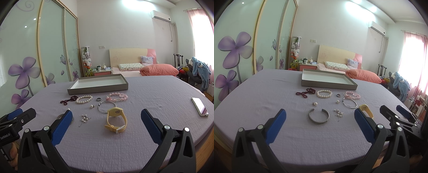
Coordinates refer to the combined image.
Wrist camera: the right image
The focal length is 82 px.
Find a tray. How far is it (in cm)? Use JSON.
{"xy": [329, 85], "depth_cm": 42.7}
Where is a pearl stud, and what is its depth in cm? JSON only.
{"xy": [315, 103], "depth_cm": 29.3}
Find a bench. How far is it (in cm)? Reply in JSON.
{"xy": [267, 95], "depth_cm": 28.5}
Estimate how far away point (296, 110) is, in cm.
25.4
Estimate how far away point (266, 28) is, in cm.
73.8
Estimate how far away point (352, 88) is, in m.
0.466
